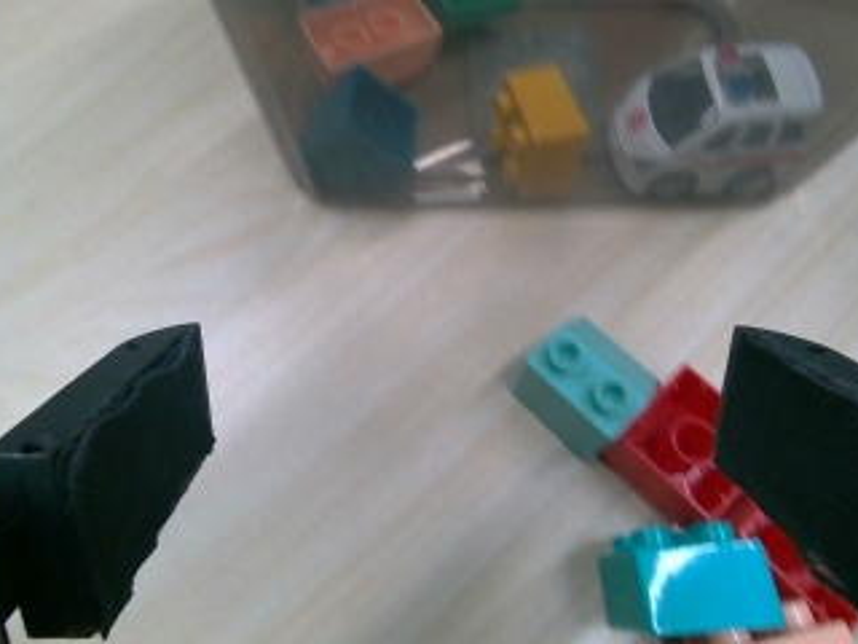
**Is the teal block located at <585, 387>'s pixel x-coordinate less than half the image width?**
No.

**Making a two-panel strip of the dark blue plastic building block located at <360, 132> and the white toy car located at <711, 119> arranged as they are in the photo, which panel goes on the right, the white toy car located at <711, 119> or the dark blue plastic building block located at <360, 132>?**
The white toy car.

**If the robot grabbed the white toy car located at <711, 119> when it meant to grab the dark blue plastic building block located at <360, 132>, did it err to the left or right?**
Right.

